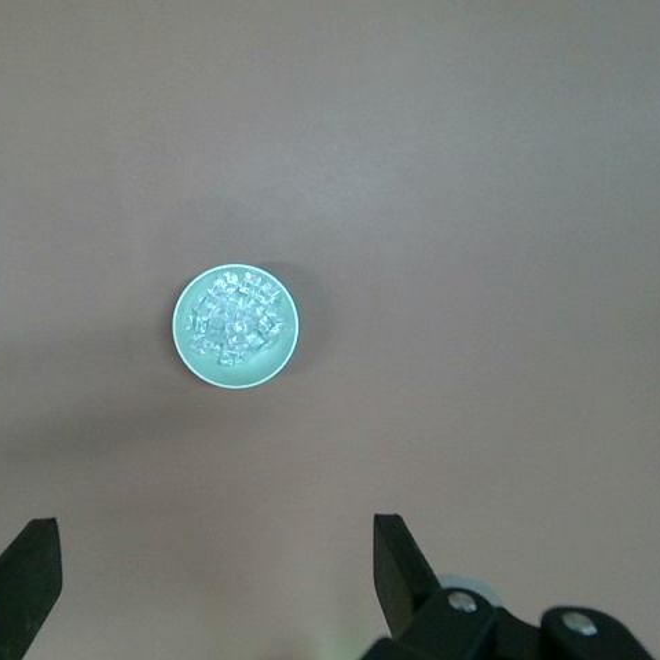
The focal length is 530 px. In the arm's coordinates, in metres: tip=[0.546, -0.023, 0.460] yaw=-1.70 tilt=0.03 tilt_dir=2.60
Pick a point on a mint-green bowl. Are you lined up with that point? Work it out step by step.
Mint-green bowl: pixel (246, 374)
Spot straight below the gripper: (243, 328)
Gap right in the picture ≈ 0.002 m
Gap up in the picture ≈ -0.051 m
Picture right, in the arm's axes = (cos(yaw), sin(yaw)) = (cos(-1.70), sin(-1.70)) = (-0.129, -0.992)
Picture up, in the arm's axes = (-sin(yaw), cos(yaw)) = (0.992, -0.129)
Move = gap right × picture right + gap up × picture up = 0.002 × (-0.129, -0.992) + (-0.051) × (0.992, -0.129) = (-0.051, 0.005) m
New position = tip + move = (0.546, -0.023) + (-0.051, 0.005) = (0.495, -0.018) m
Distance to move = √((-0.051)² + 0.005²) = 0.051 m
Lined up (within 0.02 m)? 0.051 ≥ 0.02, so no
